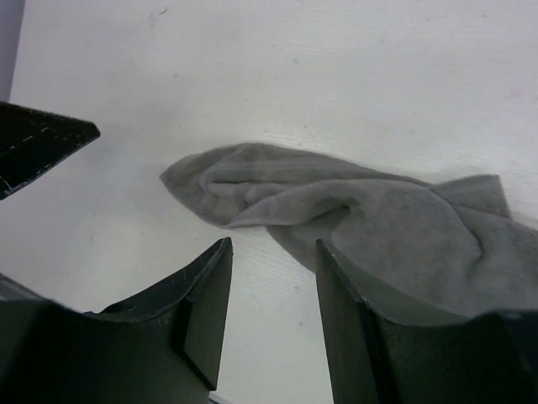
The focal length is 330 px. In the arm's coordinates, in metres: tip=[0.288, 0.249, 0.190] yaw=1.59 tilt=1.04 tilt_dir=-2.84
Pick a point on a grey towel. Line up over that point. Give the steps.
Grey towel: pixel (445, 243)
Where the gripper would land: (356, 242)
Gap right in the picture ≈ 0.074 m
Gap up in the picture ≈ 0.000 m
Picture right, in the arm's axes = (cos(yaw), sin(yaw)) = (cos(1.59), sin(1.59)) = (-0.019, 1.000)
Picture up, in the arm's axes = (-sin(yaw), cos(yaw)) = (-1.000, -0.019)
Move = gap right × picture right + gap up × picture up = 0.074 × (-0.019, 1.000) + 0.000 × (-1.000, -0.019) = (-0.001, 0.074) m
Goal = tip + move = (0.288, 0.249) + (-0.001, 0.074) = (0.287, 0.323) m
Distance to move = √((-0.001)² + 0.074²) = 0.074 m
Already lined up (within 0.02 m)? 0.074 ≥ 0.02, so no
